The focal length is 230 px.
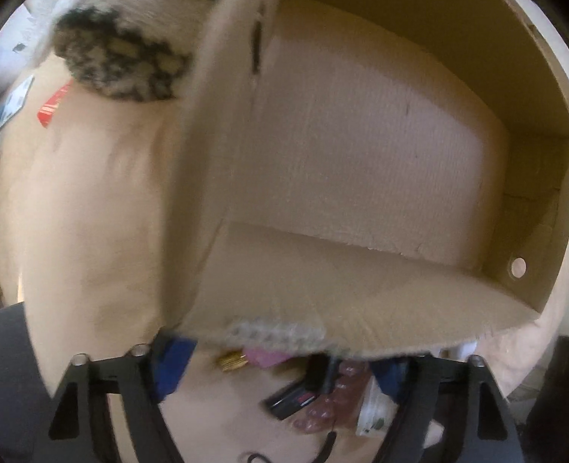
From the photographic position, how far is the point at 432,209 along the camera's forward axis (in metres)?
0.15

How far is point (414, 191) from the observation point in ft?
0.46

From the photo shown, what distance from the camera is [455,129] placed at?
0.435 feet

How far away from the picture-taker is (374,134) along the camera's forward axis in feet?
0.41

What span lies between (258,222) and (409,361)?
0.330 feet

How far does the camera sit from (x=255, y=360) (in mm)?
117

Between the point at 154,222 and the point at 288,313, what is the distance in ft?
0.30

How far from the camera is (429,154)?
0.14 metres

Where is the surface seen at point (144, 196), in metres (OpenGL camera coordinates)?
(-0.078, 0.020, -0.113)

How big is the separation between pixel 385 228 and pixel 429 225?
4.2 centimetres

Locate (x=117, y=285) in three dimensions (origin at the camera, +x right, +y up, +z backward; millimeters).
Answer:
(-95, -30, -105)

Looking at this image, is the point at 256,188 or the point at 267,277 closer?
the point at 267,277

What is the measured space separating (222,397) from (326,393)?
0.06 meters

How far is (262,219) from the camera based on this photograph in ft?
0.42

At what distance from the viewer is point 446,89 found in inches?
4.82

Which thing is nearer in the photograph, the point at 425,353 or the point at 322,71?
the point at 425,353

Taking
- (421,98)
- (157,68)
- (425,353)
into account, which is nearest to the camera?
(425,353)

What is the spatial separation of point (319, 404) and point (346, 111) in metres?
0.19

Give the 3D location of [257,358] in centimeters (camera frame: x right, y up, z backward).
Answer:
(-1.5, -7.2, -11.7)

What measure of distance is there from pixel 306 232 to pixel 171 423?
0.16 metres

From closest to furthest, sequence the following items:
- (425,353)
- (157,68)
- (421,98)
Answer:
1. (425,353)
2. (157,68)
3. (421,98)

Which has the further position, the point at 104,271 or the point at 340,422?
the point at 340,422

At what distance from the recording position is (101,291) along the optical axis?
102mm
